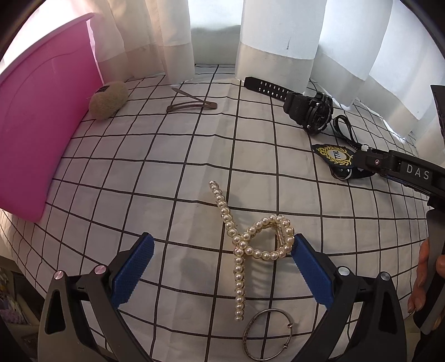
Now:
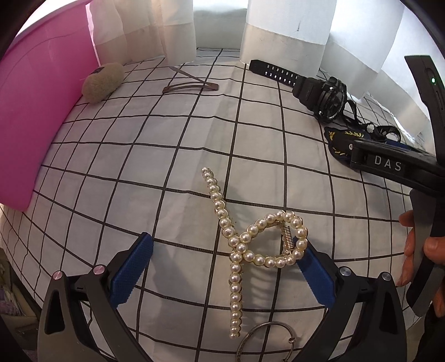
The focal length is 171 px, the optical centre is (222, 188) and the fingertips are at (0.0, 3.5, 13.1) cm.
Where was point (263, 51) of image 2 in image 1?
[256, 69]
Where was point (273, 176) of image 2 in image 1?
[267, 185]
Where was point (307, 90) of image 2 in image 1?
[296, 107]
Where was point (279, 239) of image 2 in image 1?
[274, 238]
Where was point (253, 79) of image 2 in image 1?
[248, 95]
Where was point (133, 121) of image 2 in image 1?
[142, 139]
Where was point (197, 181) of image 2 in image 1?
[203, 192]
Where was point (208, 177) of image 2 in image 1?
[215, 188]
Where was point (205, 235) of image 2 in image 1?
[212, 237]
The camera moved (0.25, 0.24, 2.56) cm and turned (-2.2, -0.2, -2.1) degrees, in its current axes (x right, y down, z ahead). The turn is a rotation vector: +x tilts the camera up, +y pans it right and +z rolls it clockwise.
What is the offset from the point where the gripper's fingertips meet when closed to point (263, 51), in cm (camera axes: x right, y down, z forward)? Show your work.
Match in image 1: (256, 69)
Lens distortion: too large to triangulate
Depth ≈ 16.5 cm
Right of the camera ≈ 5.4 cm
Down from the camera ≈ -17.9 cm
Offset = (right, down, depth) − fingertips = (5.4, -17.9, 16.5) − (0.0, 3.5, 13.1) = (5.4, -21.4, 3.4) cm
If I closed now, would that point be between the fingertips? no
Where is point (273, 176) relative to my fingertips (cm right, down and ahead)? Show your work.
Match in image 1: (267, 185)
Lens distortion: small
Without the rotation = (267, 185) rotated by (2.2, 0.2, 2.1) degrees = (268, 180)
Shift in x = 268 − 273 = -5 px, too small to triangulate
Depth ≈ 13.4 cm
Right of the camera ≈ 4.2 cm
Down from the camera ≈ -1.0 cm
Offset = (right, down, depth) − fingertips = (4.2, -1.0, 13.4) − (0.0, 3.5, 13.1) = (4.2, -4.5, 0.3) cm
If I closed now, would that point be between the fingertips? no
